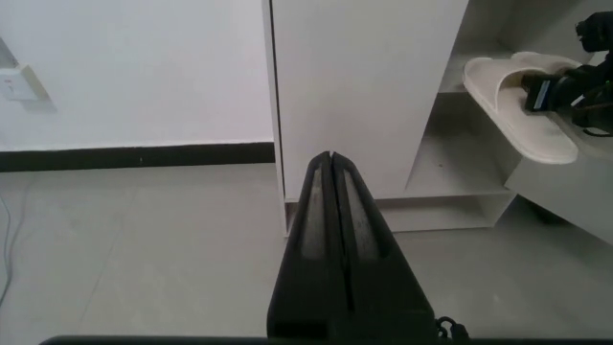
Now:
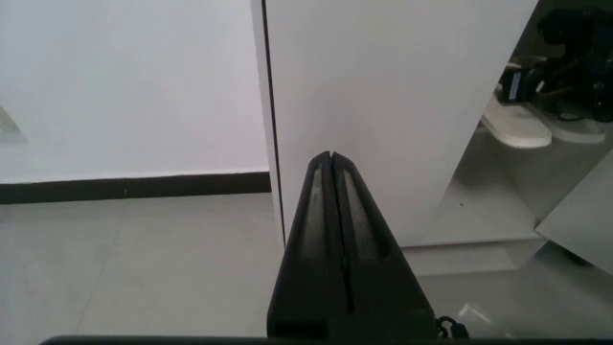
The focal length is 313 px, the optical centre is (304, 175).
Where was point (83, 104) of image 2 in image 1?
[110, 76]
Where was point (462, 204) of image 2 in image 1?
[440, 165]
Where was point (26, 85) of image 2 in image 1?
[62, 58]
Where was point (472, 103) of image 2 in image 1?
[436, 58]
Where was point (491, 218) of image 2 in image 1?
[465, 176]
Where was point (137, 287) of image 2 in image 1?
[154, 240]
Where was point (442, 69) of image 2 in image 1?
[410, 28]
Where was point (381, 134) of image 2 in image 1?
[365, 85]
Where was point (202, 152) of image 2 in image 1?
[212, 123]
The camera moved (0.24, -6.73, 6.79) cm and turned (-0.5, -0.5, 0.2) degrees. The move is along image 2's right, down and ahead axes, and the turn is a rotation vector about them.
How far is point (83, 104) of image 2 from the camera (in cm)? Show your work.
Same point in image 1: (110, 76)
Lens distortion: small
With the camera's turn undone = (110, 76) rotated by (0.5, 0.5, -0.2) degrees = (113, 74)
Disparity in x = 113 - 83 = 30 px
Pixels from centre = 113 - 304 = -191 px
Depth = (focal length * move right - pixels from centre * move ahead) / disparity = (313 * 0.24 - (-191) * 6.79) / 30 = (75.12 - (-1296.89)) / 30 = 1372.01 / 30 = 45.7 cm
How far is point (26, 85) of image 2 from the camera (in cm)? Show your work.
Same point in image 1: (62, 58)
Lens distortion: small
With the camera's turn undone = (62, 58) rotated by (0.5, 0.5, -0.2) degrees = (65, 57)
Disparity in x = 65 - 26 = 39 px
Pixels from centre = 65 - 304 = -239 px
Depth = (focal length * move right - pixels from centre * move ahead) / disparity = (313 * 0.24 - (-239) * 6.79) / 39 = (75.12 - (-1622.81)) / 39 = 1697.93 / 39 = 43.5 cm
